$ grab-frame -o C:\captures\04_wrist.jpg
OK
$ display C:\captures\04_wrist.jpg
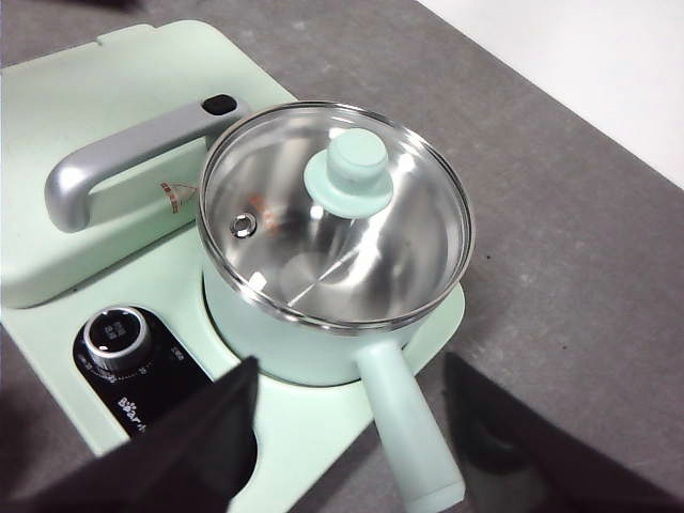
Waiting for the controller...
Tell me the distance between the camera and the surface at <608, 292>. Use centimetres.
47.2
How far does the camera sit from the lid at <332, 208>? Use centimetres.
24.9
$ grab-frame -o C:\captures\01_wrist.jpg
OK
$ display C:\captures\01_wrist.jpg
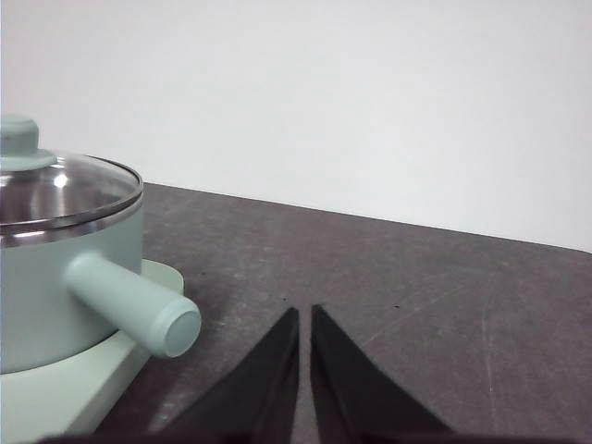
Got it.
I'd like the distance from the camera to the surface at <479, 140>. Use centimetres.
67.9
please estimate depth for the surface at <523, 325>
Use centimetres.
46.9
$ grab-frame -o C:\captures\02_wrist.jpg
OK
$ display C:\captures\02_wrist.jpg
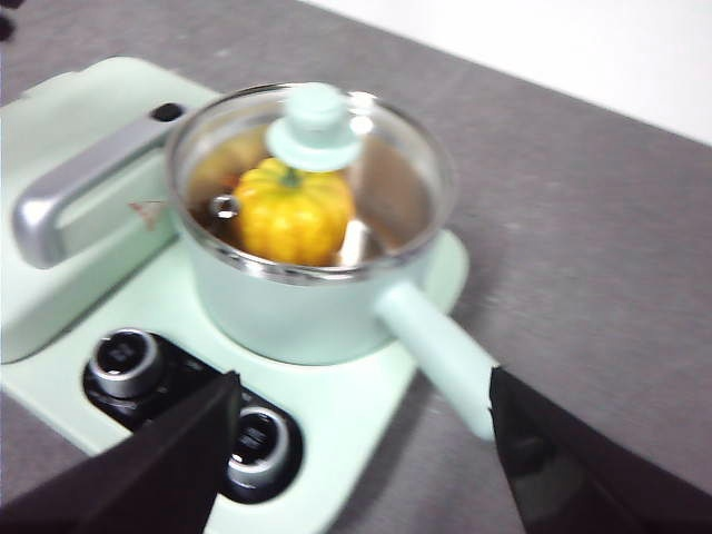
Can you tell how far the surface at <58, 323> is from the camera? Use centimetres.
28.8
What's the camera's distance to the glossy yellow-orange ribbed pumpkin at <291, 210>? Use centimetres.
31.3
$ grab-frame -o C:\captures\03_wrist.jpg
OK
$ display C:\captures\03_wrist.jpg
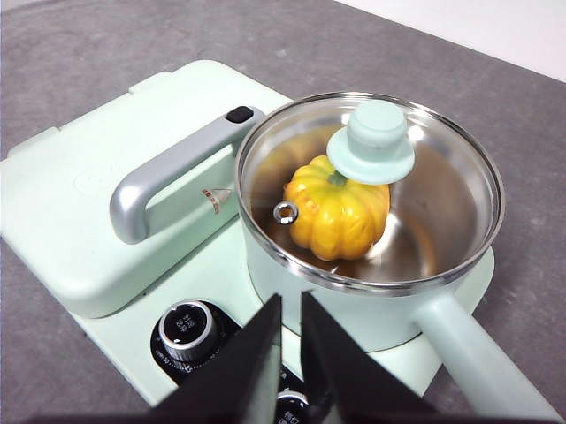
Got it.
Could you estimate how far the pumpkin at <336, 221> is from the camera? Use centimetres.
27.4
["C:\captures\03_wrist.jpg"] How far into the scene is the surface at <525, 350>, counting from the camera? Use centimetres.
32.0
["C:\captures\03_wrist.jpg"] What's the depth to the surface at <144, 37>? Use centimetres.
63.4
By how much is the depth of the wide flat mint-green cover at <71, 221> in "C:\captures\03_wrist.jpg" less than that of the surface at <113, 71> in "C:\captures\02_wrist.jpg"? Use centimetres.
13.4
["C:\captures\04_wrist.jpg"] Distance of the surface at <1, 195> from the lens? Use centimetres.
29.0
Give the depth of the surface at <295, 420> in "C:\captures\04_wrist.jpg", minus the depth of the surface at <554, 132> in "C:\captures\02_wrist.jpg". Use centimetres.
-30.4
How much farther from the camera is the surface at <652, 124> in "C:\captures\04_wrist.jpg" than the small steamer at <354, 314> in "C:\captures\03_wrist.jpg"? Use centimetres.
35.9
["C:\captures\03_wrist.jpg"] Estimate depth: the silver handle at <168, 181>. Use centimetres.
26.3
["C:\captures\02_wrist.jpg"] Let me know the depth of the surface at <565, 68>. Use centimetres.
64.0
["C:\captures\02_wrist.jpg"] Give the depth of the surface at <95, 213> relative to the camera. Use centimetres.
30.2
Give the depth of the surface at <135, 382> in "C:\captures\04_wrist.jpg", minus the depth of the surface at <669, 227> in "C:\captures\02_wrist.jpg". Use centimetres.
-22.3
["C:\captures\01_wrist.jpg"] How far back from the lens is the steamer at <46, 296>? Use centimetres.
23.8
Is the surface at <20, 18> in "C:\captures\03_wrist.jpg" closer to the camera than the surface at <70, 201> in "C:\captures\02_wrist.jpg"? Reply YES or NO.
NO
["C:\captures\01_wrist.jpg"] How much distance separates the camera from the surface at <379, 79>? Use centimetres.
66.5
